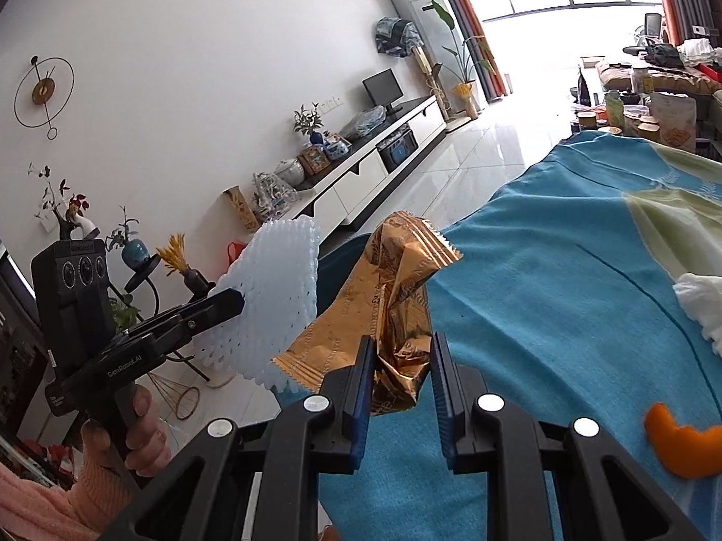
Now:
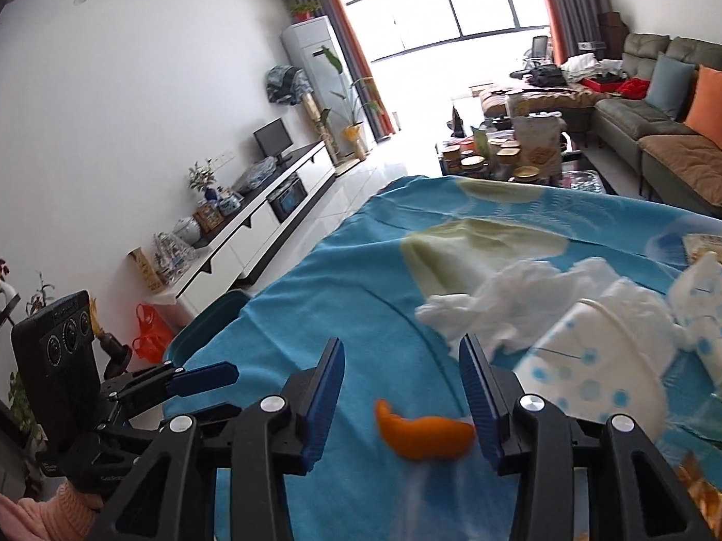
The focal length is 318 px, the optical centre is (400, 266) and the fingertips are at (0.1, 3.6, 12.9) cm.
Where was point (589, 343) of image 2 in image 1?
out of view
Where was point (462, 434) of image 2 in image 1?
out of view
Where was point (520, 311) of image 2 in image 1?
out of view
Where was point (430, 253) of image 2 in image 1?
[665, 221]
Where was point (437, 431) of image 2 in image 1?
out of view
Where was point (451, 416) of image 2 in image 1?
[721, 424]
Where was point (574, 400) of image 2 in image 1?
out of view
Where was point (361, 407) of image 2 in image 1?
[618, 410]
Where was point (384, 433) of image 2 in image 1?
[655, 443]
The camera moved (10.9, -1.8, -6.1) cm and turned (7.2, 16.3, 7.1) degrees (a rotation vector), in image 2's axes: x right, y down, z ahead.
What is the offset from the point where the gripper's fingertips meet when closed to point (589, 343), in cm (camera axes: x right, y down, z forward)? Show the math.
Same point in image 1: out of view, so can't triangulate
Estimated depth ≈ 14.2 cm
Right of the camera ≈ 9.9 cm
Down from the camera ≈ 4.0 cm
From the fingertips = (right, down, depth) - fingertips = (9.9, 4.0, 14.2) - (0.1, 3.6, 12.9) = (9.8, 0.4, 1.3) cm
Between the fingers? no
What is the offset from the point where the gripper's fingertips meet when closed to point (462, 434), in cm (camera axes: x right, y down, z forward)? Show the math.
Same point in image 1: out of view, so can't triangulate
Estimated depth ≈ 15.6 cm
Right of the camera ≈ 3.4 cm
Down from the camera ≈ 9.3 cm
From the fingertips = (right, down, depth) - fingertips = (3.4, 9.3, 15.6) - (0.1, 3.6, 12.9) = (3.3, 5.7, 2.7) cm
Between the fingers? no
